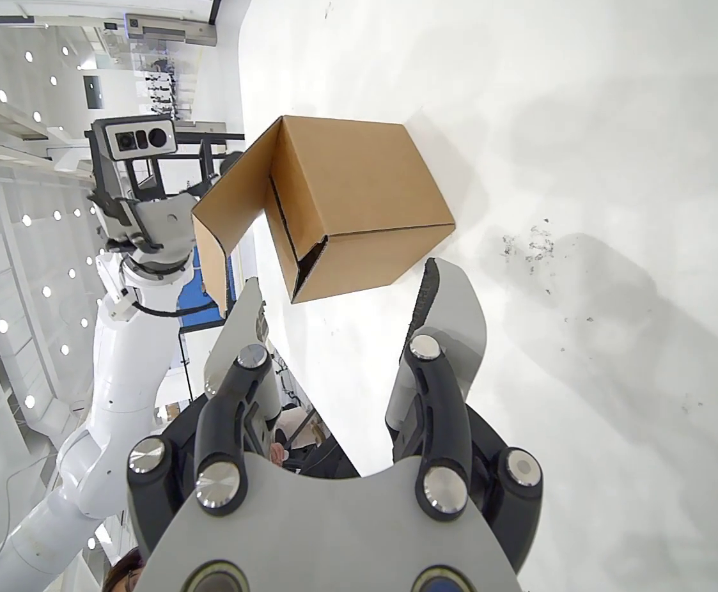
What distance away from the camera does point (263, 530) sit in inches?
2.09

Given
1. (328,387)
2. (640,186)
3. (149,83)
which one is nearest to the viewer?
(640,186)

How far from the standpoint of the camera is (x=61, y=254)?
4297 millimetres

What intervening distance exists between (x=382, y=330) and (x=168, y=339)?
0.292 m

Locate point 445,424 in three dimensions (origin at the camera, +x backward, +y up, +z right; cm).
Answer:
(-7.1, -2.9, 1.9)

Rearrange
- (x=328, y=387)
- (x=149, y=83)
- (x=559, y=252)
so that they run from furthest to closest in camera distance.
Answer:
(x=149, y=83)
(x=328, y=387)
(x=559, y=252)

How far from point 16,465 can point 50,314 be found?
1995 mm

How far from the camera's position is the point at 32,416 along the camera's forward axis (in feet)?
12.426

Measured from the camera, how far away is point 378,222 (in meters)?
0.149

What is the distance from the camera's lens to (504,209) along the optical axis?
0.462 ft

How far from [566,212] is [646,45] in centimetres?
5.8

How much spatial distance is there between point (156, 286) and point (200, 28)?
147.36 inches

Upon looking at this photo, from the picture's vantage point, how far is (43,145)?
363.9 cm

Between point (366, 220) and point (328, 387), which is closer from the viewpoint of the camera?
point (366, 220)

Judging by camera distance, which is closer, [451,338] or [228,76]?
[451,338]

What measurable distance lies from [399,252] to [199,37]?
386.8cm

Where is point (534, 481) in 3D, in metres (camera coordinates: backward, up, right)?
(-0.069, -0.040, 0.038)

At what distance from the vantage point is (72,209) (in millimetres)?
4367

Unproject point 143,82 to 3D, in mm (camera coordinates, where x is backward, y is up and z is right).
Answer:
(-3432, 2688, -2743)

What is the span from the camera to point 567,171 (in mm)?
113

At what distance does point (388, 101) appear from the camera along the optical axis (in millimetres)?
194

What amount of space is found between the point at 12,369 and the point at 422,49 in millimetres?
5772

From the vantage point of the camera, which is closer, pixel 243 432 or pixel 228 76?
pixel 243 432
